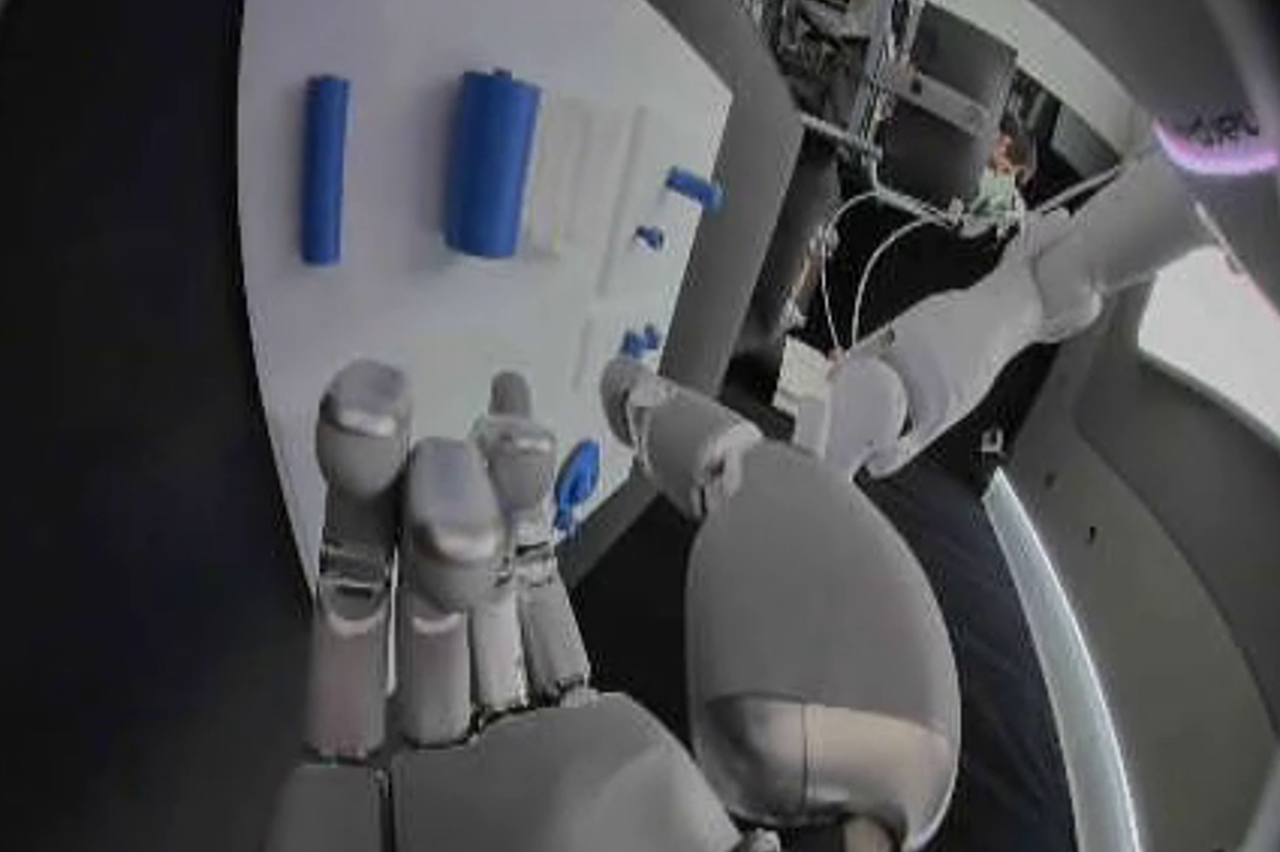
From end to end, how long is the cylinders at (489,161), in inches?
2.2 in.
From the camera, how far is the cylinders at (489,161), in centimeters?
12.8 cm.
